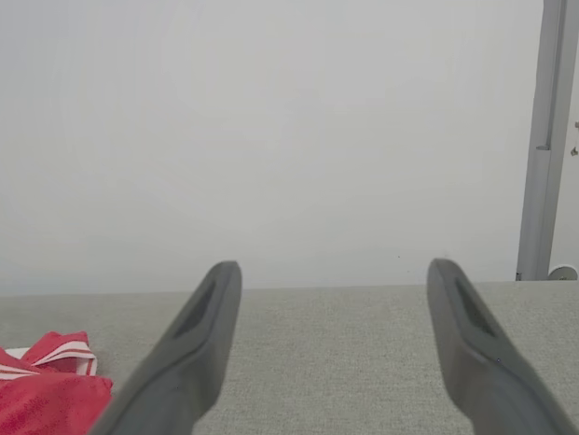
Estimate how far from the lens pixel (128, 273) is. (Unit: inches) 27.5
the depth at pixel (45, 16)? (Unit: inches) 22.7
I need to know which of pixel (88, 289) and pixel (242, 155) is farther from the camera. pixel (88, 289)
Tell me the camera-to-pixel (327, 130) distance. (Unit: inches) 23.4
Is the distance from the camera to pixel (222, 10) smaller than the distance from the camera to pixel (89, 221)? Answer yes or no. yes
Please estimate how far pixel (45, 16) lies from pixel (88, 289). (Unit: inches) 15.0
